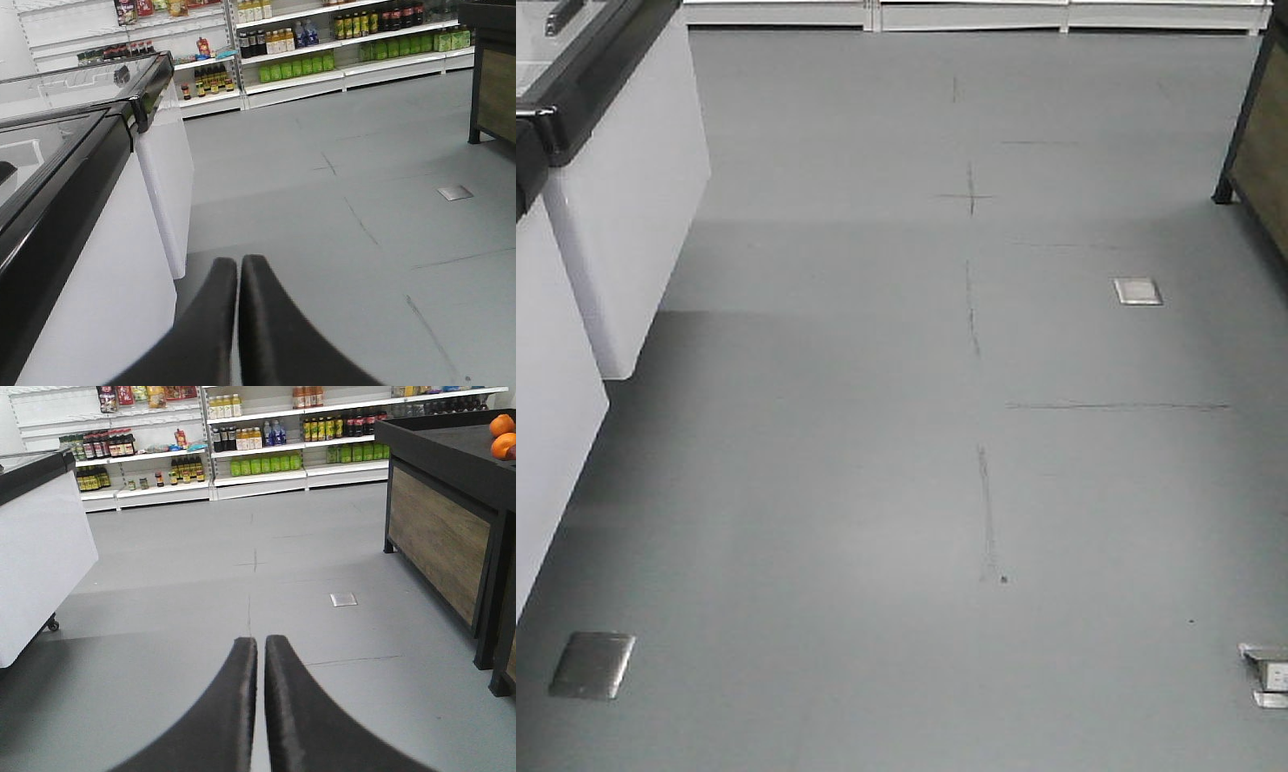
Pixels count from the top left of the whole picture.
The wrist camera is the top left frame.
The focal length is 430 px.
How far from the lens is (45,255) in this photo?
42.6cm

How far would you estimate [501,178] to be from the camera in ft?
6.769

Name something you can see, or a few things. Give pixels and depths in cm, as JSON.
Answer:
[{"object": "grey floor", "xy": [364, 207], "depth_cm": 202.5}, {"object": "freezer", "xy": [104, 275], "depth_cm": 61.3}]

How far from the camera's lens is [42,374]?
1.331 ft

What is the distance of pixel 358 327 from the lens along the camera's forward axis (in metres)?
1.373

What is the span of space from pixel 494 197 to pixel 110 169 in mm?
1778

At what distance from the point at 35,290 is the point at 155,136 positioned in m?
0.736

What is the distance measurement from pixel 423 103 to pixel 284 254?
6.778 ft

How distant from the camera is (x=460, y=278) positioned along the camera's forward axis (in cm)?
150.4

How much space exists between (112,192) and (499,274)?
133.6 cm

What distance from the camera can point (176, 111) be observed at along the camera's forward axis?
62.93 inches

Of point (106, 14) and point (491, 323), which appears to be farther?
point (106, 14)

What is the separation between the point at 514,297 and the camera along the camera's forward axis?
4.553ft

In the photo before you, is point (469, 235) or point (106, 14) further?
point (106, 14)

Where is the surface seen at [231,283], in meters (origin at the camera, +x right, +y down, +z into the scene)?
(-0.006, 0.021, 0.099)

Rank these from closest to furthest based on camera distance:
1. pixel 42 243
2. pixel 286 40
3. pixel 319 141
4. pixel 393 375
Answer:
pixel 42 243 < pixel 393 375 < pixel 319 141 < pixel 286 40

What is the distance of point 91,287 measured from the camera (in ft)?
1.830

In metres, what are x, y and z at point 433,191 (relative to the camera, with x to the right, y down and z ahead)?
(0.822, -0.009, 2.057)
